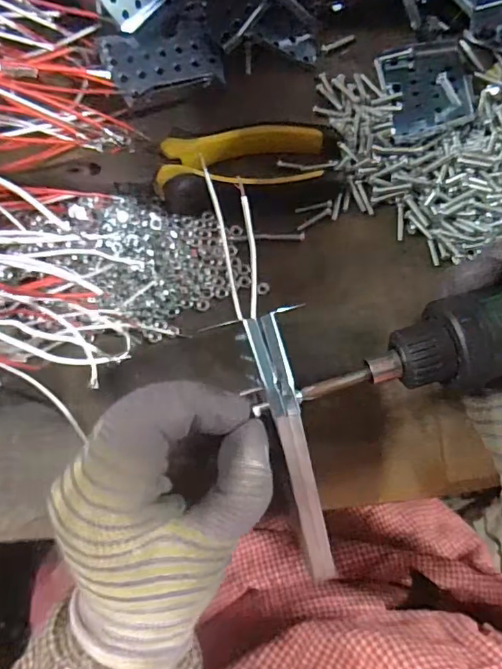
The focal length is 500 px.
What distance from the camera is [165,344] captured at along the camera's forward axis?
283mm

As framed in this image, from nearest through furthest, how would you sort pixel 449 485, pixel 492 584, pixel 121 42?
pixel 449 485, pixel 121 42, pixel 492 584

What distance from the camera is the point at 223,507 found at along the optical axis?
194 millimetres

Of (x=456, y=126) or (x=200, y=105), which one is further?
(x=200, y=105)

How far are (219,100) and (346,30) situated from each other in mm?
94

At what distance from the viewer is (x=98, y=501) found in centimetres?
17.8

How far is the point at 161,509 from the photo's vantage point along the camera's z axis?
0.627 feet

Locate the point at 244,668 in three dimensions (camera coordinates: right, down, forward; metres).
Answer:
(-0.003, 0.193, 0.275)

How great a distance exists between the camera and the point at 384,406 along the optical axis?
0.27 metres

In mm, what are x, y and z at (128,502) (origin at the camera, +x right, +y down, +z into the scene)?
(-44, 61, 179)

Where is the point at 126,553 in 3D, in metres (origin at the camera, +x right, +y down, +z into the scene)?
(-0.045, 0.081, 0.180)

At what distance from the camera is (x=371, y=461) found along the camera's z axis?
0.26 meters

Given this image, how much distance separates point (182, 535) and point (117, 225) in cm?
17.2

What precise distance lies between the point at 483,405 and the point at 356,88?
0.661 ft

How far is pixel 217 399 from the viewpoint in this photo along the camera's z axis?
0.20 m

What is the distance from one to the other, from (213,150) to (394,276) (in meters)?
0.12

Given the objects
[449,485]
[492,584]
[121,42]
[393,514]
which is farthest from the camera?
[393,514]

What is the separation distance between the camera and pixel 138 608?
19.2 cm

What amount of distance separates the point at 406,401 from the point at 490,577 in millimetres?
188

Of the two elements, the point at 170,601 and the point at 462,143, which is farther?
the point at 462,143

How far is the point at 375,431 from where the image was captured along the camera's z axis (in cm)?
26.6

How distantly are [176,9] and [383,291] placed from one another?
8.03 inches

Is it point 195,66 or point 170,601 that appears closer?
point 170,601
